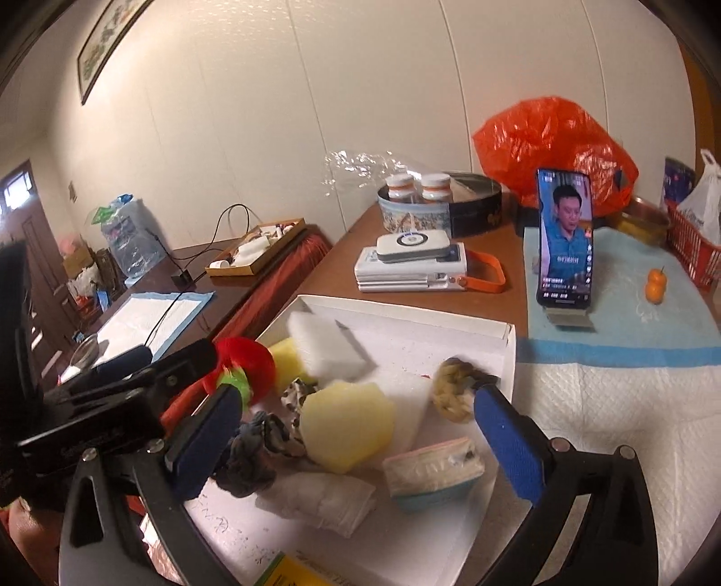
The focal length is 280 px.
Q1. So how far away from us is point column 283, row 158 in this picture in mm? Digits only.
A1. 753

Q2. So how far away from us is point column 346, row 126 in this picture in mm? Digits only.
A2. 635

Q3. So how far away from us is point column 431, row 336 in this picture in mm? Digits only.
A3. 280

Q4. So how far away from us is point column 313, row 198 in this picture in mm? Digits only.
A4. 818

